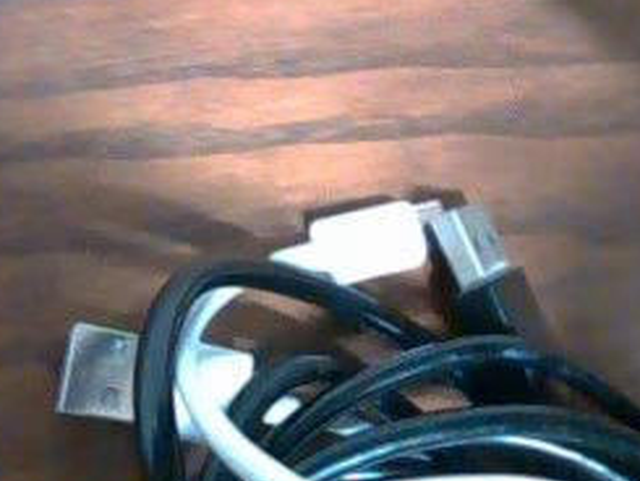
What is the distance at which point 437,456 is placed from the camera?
0.399ft

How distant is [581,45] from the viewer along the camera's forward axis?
170mm

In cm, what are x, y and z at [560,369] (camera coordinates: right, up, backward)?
(3.5, -1.9, -13.2)

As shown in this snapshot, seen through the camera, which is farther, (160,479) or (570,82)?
(570,82)

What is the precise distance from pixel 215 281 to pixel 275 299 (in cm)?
1.2

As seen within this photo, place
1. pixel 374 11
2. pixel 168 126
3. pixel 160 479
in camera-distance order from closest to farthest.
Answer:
1. pixel 160 479
2. pixel 168 126
3. pixel 374 11

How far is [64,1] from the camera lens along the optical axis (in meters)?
0.124

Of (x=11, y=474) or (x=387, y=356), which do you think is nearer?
(x=11, y=474)

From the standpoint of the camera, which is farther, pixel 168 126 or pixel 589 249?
pixel 589 249

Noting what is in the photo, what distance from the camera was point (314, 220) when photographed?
0.135 meters

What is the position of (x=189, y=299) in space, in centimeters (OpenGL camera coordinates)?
(-1.9, -0.8, -11.7)

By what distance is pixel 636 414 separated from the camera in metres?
0.136

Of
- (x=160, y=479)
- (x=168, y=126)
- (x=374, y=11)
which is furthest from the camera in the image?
(x=374, y=11)

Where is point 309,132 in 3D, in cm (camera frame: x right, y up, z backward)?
(-0.2, 1.7, -13.8)

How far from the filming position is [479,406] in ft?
0.425

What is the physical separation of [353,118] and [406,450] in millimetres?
56

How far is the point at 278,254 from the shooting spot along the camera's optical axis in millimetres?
130

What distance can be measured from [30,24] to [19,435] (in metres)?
0.059

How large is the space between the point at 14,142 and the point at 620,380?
0.110 metres

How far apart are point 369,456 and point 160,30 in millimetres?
71

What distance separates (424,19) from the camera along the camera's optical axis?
15.4 centimetres

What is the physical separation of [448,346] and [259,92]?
49 mm

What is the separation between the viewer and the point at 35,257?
11.4 cm
